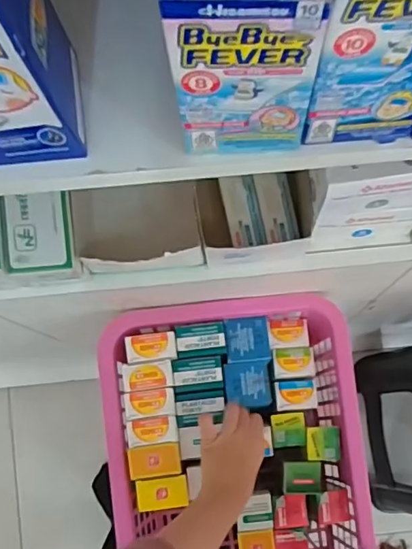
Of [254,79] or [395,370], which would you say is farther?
[395,370]

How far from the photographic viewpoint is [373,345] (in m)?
1.19

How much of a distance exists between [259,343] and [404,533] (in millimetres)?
798

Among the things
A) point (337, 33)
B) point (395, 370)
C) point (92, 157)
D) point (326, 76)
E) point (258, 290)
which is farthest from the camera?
point (395, 370)

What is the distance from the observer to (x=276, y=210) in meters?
0.57

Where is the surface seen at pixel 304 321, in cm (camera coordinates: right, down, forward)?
(13.5, 6.6, 69.9)

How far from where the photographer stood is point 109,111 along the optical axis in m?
0.40

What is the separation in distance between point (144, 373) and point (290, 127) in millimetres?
389

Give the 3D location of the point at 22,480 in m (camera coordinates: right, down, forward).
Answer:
(-0.425, 0.482, 1.186)

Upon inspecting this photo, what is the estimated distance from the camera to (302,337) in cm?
68.7

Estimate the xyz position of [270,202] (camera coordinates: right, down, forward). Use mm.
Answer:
(70, -70, 573)

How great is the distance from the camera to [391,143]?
370 millimetres

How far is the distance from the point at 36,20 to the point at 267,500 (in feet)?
1.77

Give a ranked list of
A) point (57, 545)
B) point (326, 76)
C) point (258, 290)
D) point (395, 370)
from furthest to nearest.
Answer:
1. point (57, 545)
2. point (395, 370)
3. point (258, 290)
4. point (326, 76)

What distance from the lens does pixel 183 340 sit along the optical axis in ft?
2.18

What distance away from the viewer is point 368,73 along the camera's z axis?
0.989 ft

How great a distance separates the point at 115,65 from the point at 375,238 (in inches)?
12.11

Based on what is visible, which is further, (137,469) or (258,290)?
(258,290)

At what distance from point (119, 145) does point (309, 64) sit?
0.15 metres

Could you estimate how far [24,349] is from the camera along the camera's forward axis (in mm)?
1140

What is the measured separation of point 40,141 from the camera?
0.36 meters

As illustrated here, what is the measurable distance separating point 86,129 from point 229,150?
0.10 m

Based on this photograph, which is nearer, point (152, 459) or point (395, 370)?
point (152, 459)
